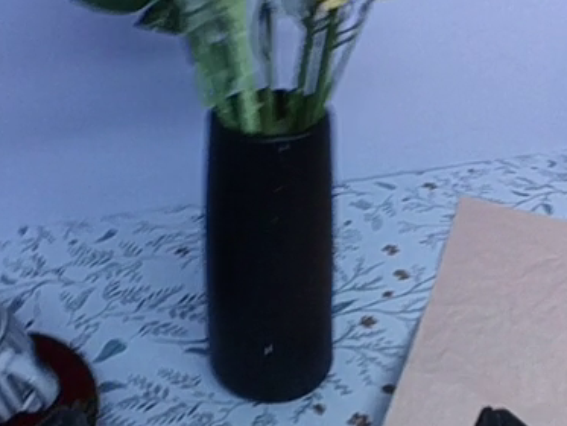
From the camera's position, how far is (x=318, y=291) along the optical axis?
1.070 ft

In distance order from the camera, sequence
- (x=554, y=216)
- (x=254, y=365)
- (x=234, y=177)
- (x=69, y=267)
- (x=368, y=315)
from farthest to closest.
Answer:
1. (x=554, y=216)
2. (x=69, y=267)
3. (x=368, y=315)
4. (x=254, y=365)
5. (x=234, y=177)

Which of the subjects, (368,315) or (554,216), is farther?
(554,216)

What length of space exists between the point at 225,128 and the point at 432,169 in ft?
1.509

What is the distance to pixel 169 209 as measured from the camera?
586 mm

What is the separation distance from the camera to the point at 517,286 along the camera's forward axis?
1.540 feet

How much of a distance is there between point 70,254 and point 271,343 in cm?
28.3

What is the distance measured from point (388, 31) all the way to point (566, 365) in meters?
0.390

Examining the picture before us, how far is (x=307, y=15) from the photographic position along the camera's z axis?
9.48 inches

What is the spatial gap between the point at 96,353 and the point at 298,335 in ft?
0.605

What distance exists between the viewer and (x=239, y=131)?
264mm

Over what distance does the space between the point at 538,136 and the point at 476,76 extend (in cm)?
16.7

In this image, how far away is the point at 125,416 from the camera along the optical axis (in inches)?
13.96

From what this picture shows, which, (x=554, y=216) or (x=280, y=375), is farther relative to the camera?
(x=554, y=216)

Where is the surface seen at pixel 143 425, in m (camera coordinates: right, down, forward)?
(-0.101, 0.156, 0.350)

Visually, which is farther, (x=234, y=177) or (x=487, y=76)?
(x=487, y=76)

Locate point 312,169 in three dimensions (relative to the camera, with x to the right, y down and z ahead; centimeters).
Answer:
(1.6, -2.3, 28.1)

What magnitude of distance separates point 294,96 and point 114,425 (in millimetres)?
265

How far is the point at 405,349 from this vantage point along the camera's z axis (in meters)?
0.414

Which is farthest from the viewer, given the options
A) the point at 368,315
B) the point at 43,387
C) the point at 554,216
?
the point at 554,216

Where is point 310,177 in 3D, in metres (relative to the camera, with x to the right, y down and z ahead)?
(0.015, -0.019, 0.282)

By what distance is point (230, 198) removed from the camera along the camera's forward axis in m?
0.283

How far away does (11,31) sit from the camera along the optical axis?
433 millimetres
